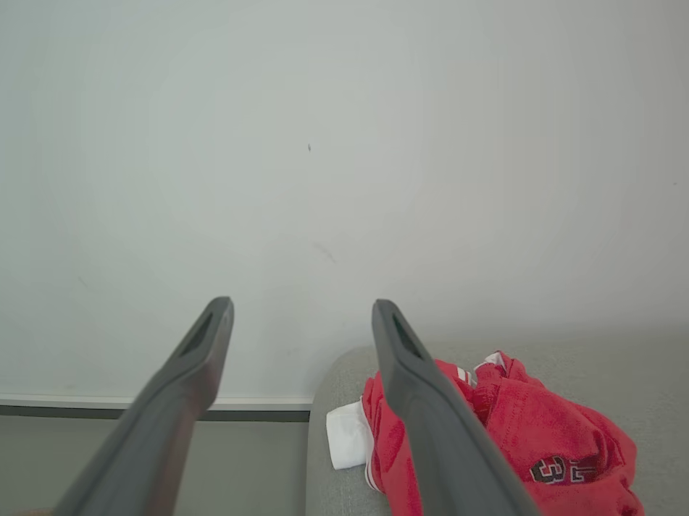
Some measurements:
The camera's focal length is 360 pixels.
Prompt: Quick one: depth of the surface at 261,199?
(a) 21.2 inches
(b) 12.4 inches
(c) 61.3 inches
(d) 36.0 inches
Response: a

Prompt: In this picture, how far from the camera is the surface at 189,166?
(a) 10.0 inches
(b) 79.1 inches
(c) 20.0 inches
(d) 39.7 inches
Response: c

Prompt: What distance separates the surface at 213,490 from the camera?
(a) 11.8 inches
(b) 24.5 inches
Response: b

